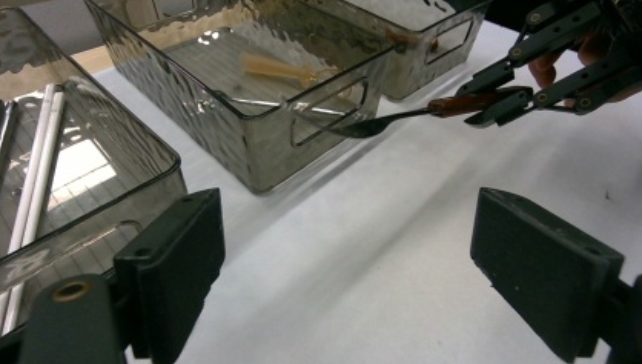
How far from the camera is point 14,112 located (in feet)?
0.992

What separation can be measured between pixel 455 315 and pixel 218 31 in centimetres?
41.6

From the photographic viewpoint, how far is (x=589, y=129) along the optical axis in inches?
13.43

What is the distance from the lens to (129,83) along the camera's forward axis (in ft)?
1.139

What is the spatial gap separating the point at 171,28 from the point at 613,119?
505 millimetres

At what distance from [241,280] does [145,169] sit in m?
0.118

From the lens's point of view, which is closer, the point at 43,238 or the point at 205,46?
the point at 43,238

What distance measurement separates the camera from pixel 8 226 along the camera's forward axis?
22.7 centimetres

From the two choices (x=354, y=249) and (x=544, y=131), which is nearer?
(x=354, y=249)

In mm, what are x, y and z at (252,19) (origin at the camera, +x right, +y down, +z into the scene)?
(-81, -193, 395)

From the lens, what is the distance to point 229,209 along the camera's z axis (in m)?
0.250

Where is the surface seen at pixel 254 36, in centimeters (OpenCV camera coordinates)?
(-8.2, -17.9, 40.9)

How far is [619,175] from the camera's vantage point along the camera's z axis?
29.7 centimetres

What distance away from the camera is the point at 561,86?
20.3cm

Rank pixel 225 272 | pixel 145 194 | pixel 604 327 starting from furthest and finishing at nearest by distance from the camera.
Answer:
pixel 225 272, pixel 145 194, pixel 604 327

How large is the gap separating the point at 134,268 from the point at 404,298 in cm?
18.3

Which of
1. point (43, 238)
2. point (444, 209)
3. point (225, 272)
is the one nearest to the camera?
point (43, 238)

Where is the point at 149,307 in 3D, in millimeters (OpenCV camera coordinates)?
(-33, 24, 63)

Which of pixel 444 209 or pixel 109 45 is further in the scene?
pixel 109 45

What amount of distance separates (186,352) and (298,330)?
6.3 cm

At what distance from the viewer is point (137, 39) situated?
0.865 ft

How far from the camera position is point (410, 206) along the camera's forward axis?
26.1 cm

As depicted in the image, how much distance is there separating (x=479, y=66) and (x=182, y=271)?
0.440 m
